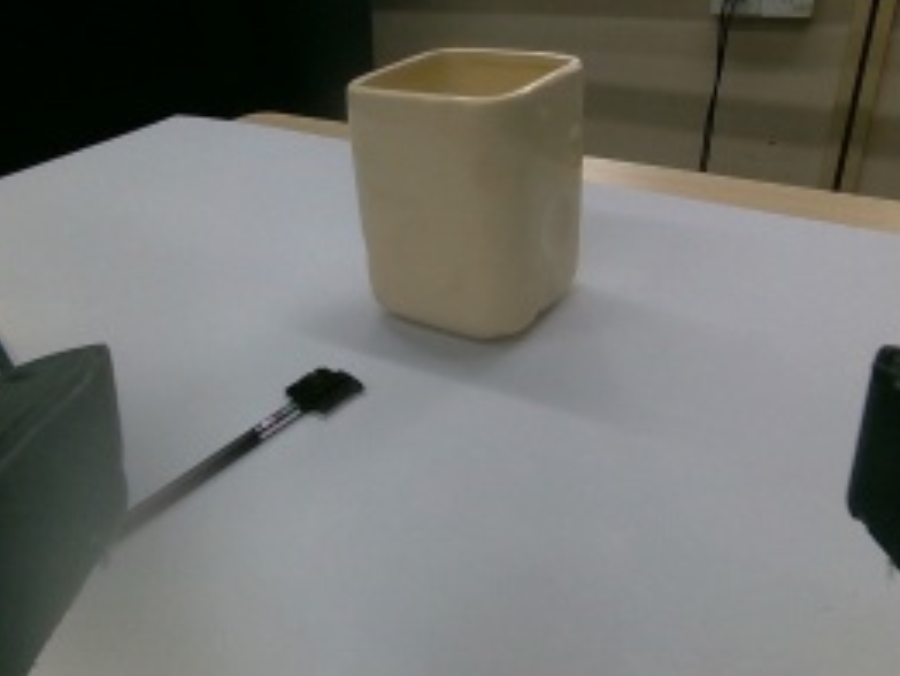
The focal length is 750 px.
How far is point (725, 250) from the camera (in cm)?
39.4
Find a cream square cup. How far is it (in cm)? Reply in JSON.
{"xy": [463, 115], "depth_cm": 27.7}
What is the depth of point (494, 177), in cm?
28.9
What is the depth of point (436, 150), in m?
0.29
